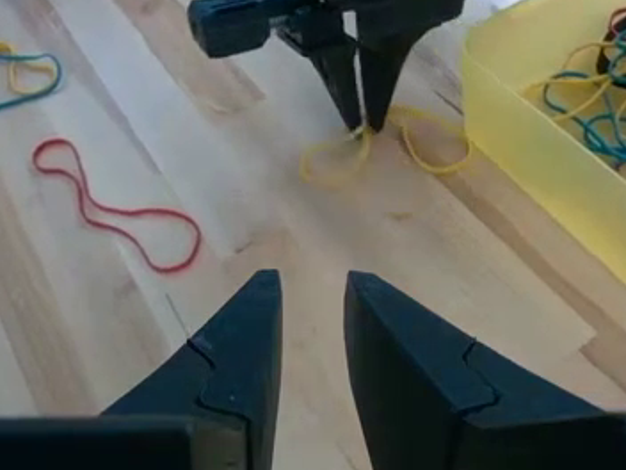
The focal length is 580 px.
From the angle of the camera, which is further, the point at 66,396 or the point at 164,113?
the point at 164,113

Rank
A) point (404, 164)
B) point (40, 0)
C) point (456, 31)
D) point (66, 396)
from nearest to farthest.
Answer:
point (66, 396), point (404, 164), point (456, 31), point (40, 0)

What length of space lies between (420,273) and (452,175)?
67 millimetres

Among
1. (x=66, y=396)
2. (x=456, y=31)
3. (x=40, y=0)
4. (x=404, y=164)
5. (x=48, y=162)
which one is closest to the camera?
(x=66, y=396)

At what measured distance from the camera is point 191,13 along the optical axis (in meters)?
0.292

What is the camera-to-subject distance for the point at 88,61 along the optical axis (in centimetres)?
42.1

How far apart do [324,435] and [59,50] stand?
348 mm

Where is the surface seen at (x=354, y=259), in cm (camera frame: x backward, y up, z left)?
(-31.8, -1.3, -2.2)

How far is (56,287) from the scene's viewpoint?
32.3 centimetres

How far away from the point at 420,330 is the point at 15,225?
334mm

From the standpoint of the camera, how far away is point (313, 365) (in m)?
0.290

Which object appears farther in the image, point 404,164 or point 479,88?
point 404,164

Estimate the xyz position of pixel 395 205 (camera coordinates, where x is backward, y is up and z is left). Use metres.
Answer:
(-0.333, 0.017, -0.046)

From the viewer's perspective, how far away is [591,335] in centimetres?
28.7

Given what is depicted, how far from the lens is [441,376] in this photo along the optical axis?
6.9cm

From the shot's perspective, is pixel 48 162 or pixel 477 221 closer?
pixel 477 221

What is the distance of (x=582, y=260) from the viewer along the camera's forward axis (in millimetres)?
307

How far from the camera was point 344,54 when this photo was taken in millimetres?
318

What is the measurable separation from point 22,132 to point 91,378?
0.643 feet

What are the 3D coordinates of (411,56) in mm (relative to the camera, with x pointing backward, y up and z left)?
(-394, 122, -66)

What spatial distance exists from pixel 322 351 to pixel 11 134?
0.270m

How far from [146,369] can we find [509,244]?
20.0 cm

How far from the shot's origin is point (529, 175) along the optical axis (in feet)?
1.028
